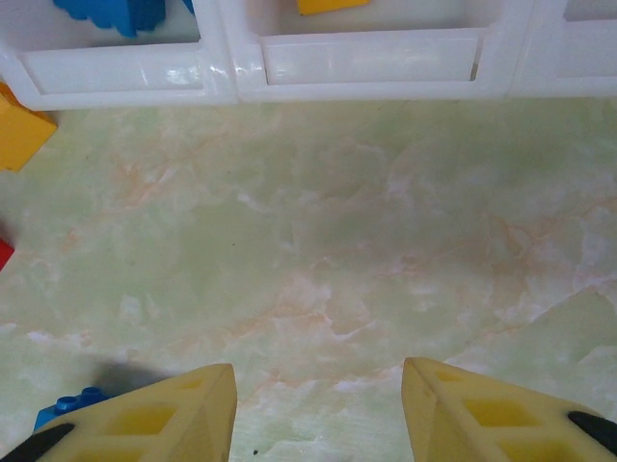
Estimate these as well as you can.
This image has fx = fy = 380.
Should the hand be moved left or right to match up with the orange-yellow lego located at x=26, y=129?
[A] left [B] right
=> [A] left
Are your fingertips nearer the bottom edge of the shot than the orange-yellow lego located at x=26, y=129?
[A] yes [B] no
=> [A] yes
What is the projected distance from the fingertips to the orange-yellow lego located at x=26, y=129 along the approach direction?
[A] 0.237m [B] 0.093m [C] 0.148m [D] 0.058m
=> [C] 0.148m
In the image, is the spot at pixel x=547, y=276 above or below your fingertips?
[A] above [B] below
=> [A] above
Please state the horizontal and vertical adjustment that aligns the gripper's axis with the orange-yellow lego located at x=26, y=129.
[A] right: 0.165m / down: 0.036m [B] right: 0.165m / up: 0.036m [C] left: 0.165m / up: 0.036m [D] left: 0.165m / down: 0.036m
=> [C] left: 0.165m / up: 0.036m
